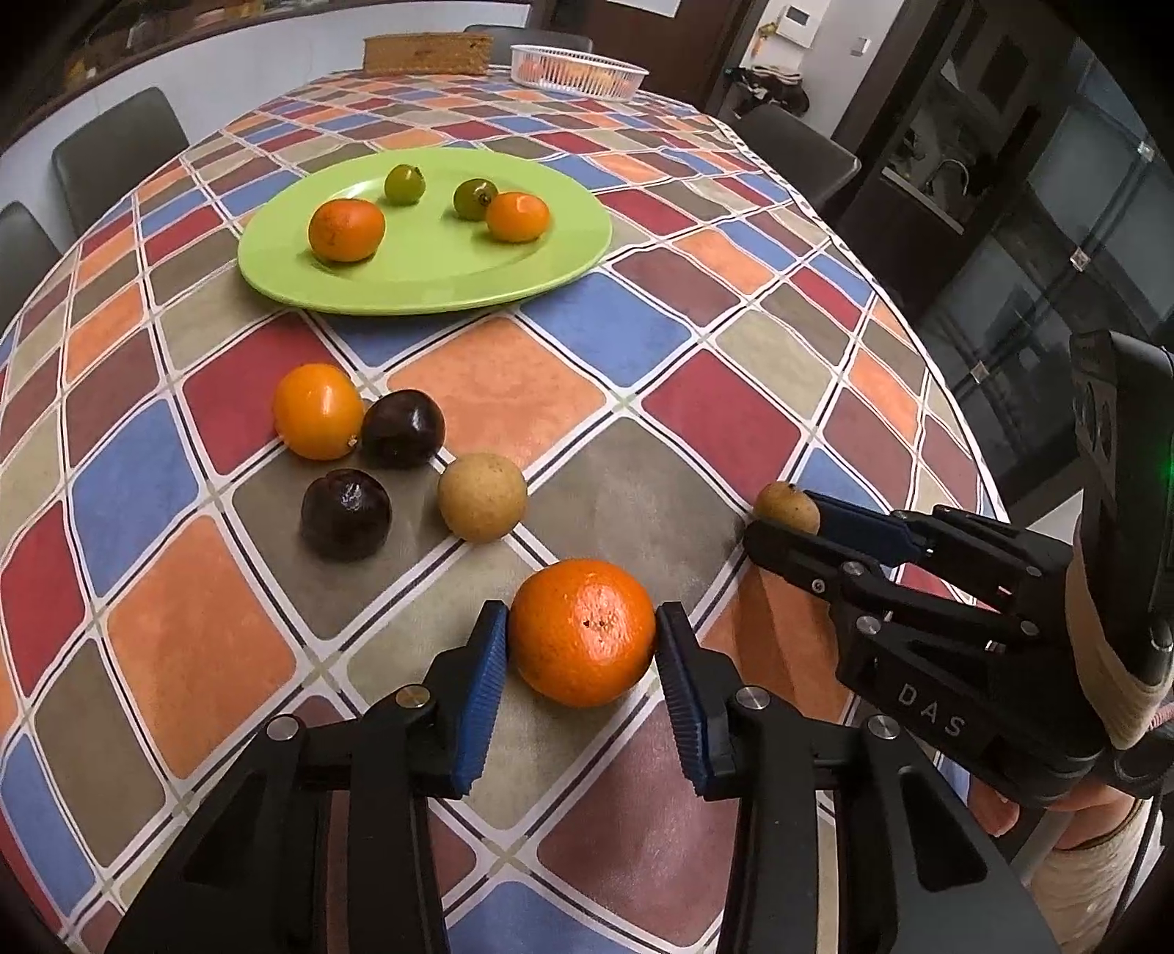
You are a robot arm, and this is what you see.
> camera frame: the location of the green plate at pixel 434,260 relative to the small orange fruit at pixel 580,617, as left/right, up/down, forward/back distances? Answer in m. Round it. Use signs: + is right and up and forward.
-0.08, +0.15, +0.10
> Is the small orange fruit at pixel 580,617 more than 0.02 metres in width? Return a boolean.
true
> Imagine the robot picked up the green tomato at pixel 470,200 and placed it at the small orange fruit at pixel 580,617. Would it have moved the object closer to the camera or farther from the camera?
closer
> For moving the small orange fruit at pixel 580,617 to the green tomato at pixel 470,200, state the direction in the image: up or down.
up
